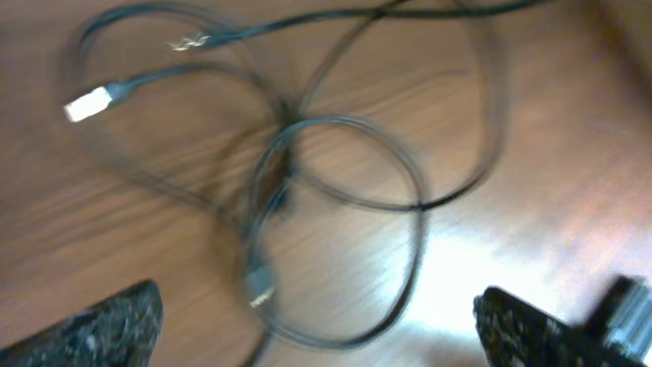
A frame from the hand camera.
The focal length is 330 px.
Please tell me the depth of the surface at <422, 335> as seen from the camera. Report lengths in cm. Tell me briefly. Roughly 29.4cm from the viewpoint.
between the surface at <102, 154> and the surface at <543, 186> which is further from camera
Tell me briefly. Probably the surface at <543, 186>.
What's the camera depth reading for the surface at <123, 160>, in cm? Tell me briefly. Estimated at 23.7cm.
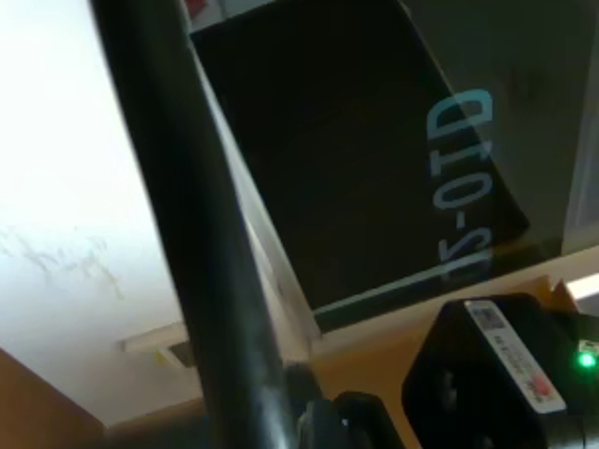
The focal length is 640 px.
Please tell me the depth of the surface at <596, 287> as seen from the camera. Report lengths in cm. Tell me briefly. Roughly 106.7cm from the viewpoint.
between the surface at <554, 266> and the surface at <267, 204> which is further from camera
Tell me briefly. Probably the surface at <554, 266>.
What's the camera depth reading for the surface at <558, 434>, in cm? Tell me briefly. Estimated at 13.3cm.
